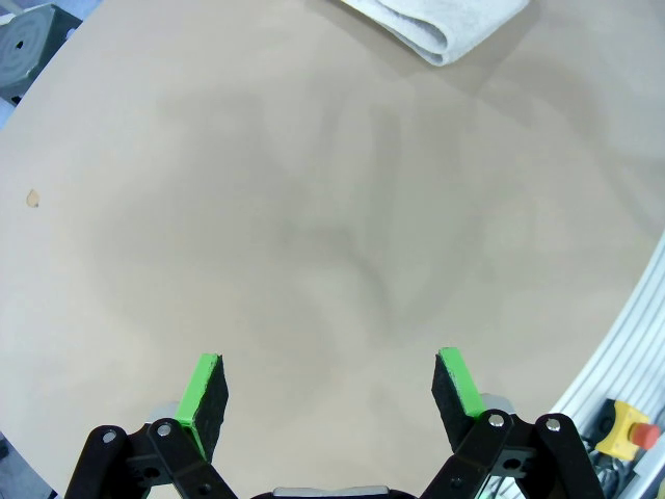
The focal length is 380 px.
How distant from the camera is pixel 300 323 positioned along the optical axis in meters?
0.282

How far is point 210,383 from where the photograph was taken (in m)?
0.118

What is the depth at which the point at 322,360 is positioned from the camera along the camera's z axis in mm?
283

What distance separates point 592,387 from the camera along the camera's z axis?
0.435 metres

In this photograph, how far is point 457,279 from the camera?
11.21 inches

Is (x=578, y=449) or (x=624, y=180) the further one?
(x=624, y=180)

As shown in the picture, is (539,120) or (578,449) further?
(539,120)

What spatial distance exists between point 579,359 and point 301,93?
34.0 centimetres

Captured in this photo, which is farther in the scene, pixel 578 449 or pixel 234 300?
pixel 234 300

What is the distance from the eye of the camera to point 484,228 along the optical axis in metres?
0.284

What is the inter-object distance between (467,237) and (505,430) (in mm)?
215

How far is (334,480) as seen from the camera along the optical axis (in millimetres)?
286

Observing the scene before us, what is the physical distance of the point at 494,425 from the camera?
90mm

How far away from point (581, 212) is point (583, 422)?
357mm

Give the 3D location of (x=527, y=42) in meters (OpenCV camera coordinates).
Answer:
(0.184, -0.201, 0.281)

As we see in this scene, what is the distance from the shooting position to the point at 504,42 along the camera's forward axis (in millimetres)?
280

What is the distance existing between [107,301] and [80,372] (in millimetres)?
77

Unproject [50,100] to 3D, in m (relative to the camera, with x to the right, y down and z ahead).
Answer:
(-0.269, -0.149, 0.268)

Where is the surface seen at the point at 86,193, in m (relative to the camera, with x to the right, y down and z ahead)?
(-0.208, -0.053, 0.272)

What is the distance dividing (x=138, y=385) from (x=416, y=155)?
295 millimetres

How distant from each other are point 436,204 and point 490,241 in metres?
0.055
